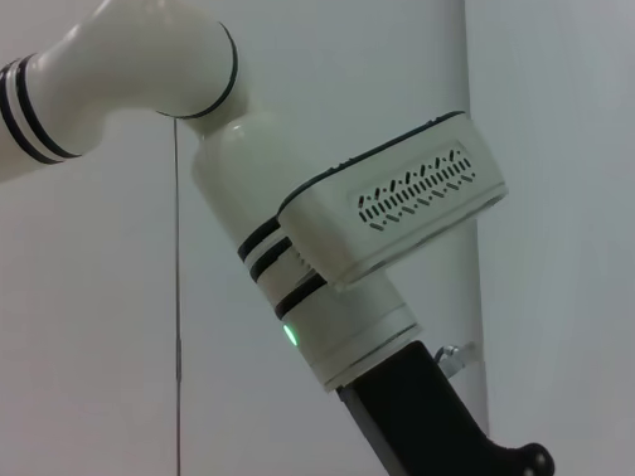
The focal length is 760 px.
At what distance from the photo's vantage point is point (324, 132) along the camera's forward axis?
34.91 inches

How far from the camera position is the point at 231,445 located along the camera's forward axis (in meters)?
0.84

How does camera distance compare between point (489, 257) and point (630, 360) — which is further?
point (489, 257)

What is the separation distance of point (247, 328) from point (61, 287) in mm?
197

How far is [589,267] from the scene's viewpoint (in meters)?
0.74

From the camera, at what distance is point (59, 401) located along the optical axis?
0.79m

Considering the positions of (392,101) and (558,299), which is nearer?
(558,299)

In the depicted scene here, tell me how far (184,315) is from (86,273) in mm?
109

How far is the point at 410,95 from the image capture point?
36.24 inches

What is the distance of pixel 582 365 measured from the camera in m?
0.75

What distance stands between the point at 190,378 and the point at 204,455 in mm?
83

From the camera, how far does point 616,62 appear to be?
0.70m

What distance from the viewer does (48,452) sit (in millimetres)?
786

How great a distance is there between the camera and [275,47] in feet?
2.87

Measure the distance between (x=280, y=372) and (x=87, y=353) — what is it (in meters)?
0.20

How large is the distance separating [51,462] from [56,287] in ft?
0.57

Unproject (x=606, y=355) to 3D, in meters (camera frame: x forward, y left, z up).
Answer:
(0.722, -0.276, -0.112)

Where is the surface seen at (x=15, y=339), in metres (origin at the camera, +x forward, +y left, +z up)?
(0.782, 0.299, -0.100)

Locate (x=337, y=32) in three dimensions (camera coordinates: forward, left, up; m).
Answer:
(0.897, -0.023, 0.243)

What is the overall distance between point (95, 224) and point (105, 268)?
0.05m
